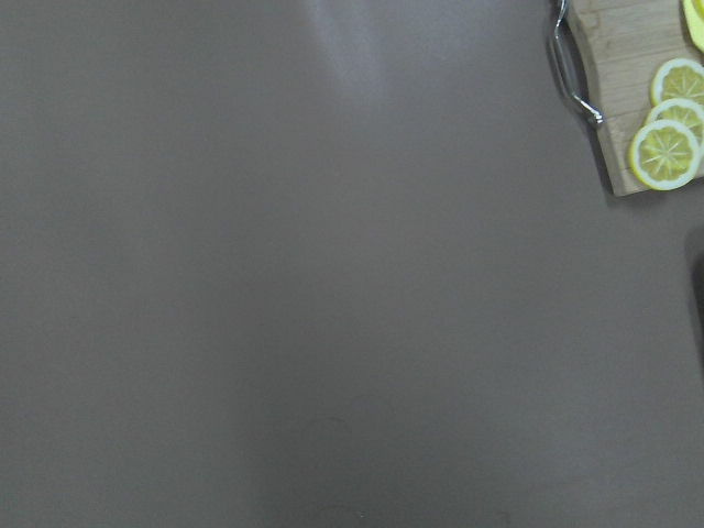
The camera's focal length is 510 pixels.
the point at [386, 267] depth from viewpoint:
410 mm
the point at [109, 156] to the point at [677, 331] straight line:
484 mm
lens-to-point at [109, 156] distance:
391 mm
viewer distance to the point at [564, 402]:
420 mm
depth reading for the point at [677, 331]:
433 mm
